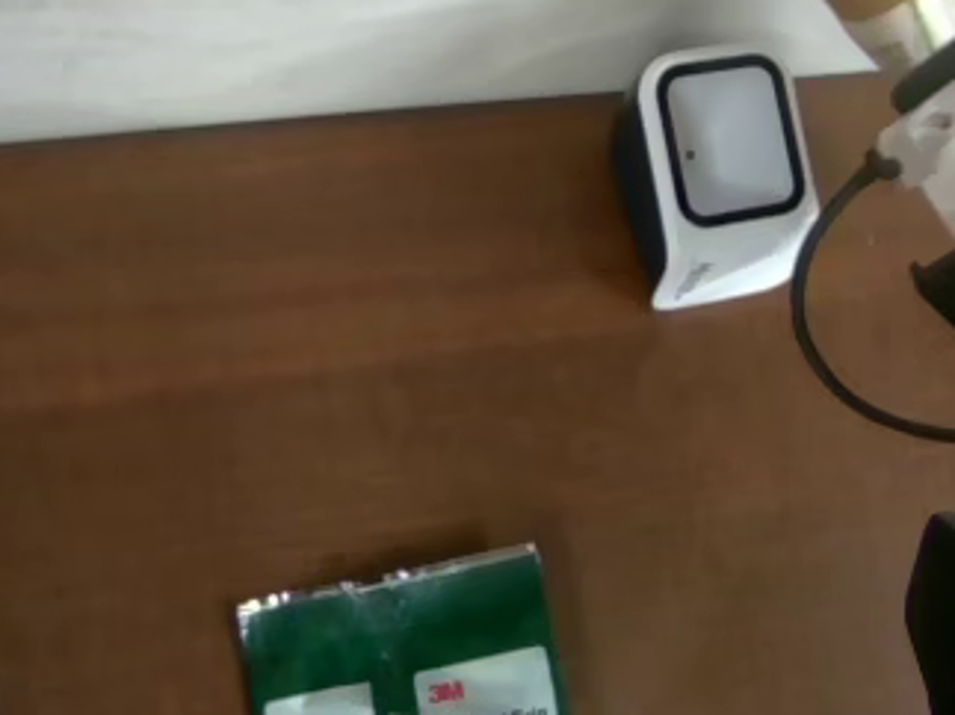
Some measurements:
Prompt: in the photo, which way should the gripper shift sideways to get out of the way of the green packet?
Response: right

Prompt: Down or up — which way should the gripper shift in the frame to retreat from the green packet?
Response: up

